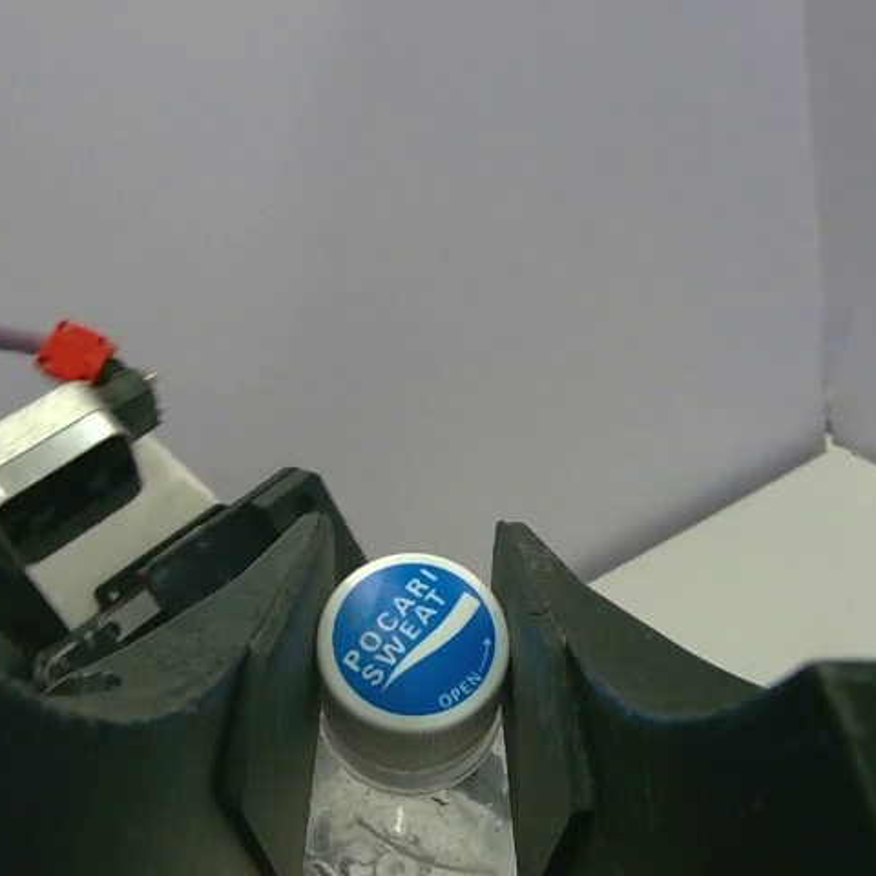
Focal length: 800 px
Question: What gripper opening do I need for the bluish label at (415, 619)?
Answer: 2.3 centimeters

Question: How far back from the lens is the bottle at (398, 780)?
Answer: 12.2 centimeters

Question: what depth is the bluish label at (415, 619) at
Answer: 12.0 centimeters

